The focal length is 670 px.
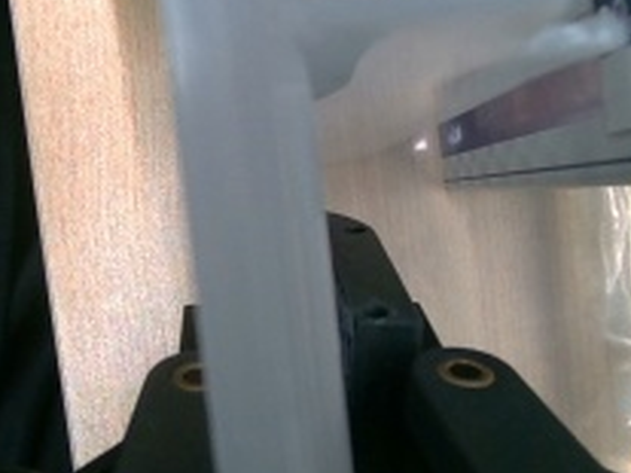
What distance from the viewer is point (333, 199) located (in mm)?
128

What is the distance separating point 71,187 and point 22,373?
74mm

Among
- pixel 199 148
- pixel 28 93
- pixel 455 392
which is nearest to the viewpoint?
pixel 199 148

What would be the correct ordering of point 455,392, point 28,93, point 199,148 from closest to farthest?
point 199,148 → point 455,392 → point 28,93

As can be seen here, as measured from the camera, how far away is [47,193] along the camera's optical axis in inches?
4.84

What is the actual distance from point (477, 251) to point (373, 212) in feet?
0.069

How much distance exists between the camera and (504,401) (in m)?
0.069

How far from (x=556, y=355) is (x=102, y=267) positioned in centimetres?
8.8

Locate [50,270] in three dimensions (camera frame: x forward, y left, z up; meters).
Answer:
(0.124, 0.051, -0.007)

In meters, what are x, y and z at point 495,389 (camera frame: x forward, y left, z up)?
(0.070, -0.018, -0.015)

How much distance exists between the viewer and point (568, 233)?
0.429 ft

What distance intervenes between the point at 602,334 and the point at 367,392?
75 mm

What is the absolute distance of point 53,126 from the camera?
123 mm

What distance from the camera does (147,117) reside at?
0.124 metres

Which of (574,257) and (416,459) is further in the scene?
(574,257)

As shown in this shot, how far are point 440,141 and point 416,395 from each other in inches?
2.66

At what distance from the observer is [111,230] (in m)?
0.124

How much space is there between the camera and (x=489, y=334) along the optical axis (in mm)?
131

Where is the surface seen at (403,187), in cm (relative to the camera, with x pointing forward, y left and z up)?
(12.8, -1.6, 0.9)

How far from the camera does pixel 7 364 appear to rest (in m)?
0.170

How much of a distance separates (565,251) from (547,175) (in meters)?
0.058

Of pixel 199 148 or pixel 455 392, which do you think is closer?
pixel 199 148

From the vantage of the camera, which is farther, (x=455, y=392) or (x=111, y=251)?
(x=111, y=251)
